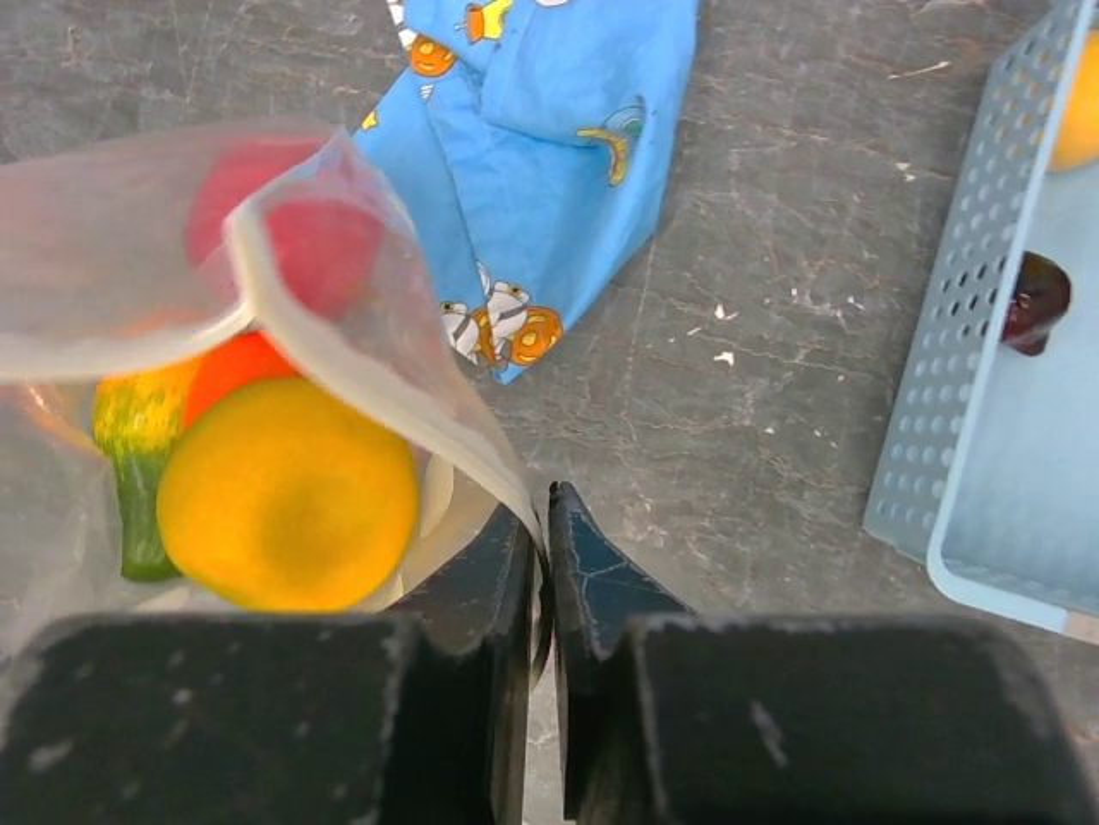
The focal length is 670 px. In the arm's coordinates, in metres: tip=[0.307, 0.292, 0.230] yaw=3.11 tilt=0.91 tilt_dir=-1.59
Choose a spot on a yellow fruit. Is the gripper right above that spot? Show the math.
Yellow fruit: at (287, 502)
Spot straight below the gripper: (549, 454)
Gap right in the image ≈ -0.073 m
Gap up in the image ≈ -0.007 m
Image right, in the arm's axes = (cos(yaw), sin(yaw)) = (cos(3.11), sin(3.11)) = (-1.000, 0.032)
Image up, in the arm's axes = (-sin(yaw), cos(yaw)) = (-0.032, -1.000)
Move = gap right × image right + gap up × image up = -0.073 × (-1.000, 0.032) + (-0.007) × (-0.032, -1.000) = (0.073, 0.005) m
Goal = tip + move = (0.307, 0.292) + (0.073, 0.005) = (0.380, 0.297) m
Length of the move = √(0.073² + 0.005²) = 0.073 m
Lined up (within 0.02 m)? 0.073 ≥ 0.02, so no
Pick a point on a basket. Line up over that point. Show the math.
Basket: at (986, 480)
Spot straight below the gripper: (549, 454)
Gap right in the image ≈ 0.238 m
Gap up in the image ≈ -0.016 m
Image right, in the arm's axes = (cos(yaw), sin(yaw)) = (cos(3.11), sin(3.11)) = (-1.000, 0.032)
Image up, in the arm's axes = (-sin(yaw), cos(yaw)) = (-0.032, -1.000)
Move = gap right × image right + gap up × image up = 0.238 × (-1.000, 0.032) + (-0.016) × (-0.032, -1.000) = (-0.237, 0.024) m
Goal = tip + move = (0.307, 0.292) + (-0.237, 0.024) = (0.070, 0.316) m
Length of the move = √((-0.237)² + 0.024²) = 0.238 m
Lined up already (within 0.02 m)? 0.238 ≥ 0.02, so no
